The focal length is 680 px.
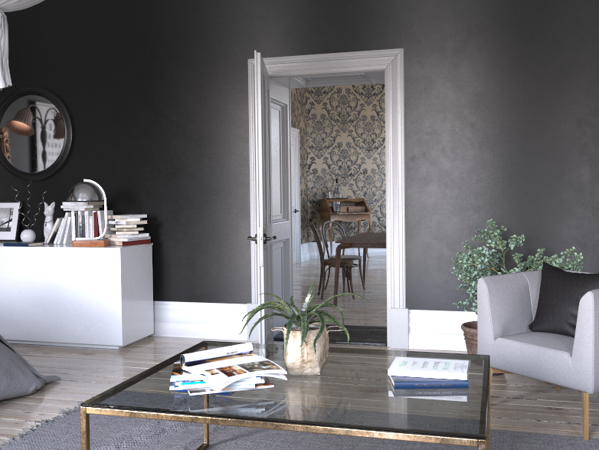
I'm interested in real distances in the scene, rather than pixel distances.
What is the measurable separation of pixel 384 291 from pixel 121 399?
6.73m

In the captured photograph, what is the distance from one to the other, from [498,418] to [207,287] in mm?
3126

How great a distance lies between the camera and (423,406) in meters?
2.42

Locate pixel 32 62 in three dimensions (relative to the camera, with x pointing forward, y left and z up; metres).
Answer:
(6.70, 2.63, 1.60)

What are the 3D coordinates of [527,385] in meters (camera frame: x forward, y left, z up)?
(4.62, -1.55, -1.09)

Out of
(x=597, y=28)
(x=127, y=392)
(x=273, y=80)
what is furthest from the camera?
(x=273, y=80)

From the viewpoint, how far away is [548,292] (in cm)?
411

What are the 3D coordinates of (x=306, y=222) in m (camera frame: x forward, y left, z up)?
(13.55, -0.13, 0.05)

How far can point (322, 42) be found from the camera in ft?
19.3

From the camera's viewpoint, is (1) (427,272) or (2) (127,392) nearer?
(2) (127,392)

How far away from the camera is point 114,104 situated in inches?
255

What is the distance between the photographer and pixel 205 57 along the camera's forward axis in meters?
6.19

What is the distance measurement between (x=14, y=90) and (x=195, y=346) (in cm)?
451

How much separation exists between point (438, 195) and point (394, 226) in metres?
0.45

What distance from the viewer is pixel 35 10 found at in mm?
6668

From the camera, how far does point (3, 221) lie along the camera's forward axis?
681 cm

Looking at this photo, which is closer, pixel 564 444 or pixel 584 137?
pixel 564 444

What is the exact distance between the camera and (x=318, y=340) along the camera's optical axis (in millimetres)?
2837

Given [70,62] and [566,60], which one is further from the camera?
[70,62]

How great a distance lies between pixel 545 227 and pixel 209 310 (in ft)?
9.95

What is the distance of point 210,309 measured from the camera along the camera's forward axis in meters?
6.27

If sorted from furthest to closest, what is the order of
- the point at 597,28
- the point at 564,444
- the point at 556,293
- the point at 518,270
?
the point at 597,28
the point at 518,270
the point at 556,293
the point at 564,444

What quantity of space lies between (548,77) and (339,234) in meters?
8.72
